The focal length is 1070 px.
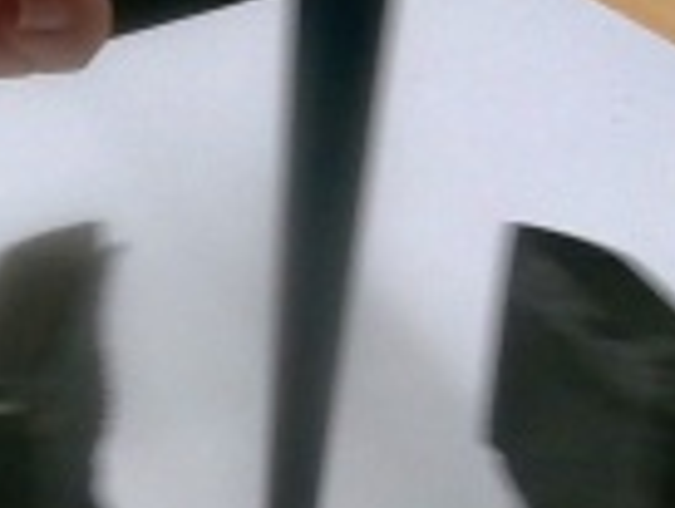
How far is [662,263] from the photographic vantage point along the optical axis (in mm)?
417

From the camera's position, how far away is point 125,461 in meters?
0.339

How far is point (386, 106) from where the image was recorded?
0.506m

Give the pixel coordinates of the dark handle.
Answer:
(337, 170)

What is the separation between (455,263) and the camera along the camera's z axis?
417 mm

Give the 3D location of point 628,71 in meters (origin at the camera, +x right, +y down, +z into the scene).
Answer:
(0.134, -0.085, 0.525)

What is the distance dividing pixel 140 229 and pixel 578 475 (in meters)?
0.360

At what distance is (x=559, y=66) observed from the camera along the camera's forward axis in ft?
1.739

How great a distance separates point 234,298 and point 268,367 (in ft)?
0.130

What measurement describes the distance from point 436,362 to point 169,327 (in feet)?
0.315

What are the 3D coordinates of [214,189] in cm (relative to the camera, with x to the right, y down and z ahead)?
(-5.3, -2.7, 45.5)

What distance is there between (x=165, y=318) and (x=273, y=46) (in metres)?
0.210

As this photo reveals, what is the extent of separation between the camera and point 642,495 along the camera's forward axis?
0.080m

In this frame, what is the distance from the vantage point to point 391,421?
1.163 feet

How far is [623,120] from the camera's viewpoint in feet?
1.615
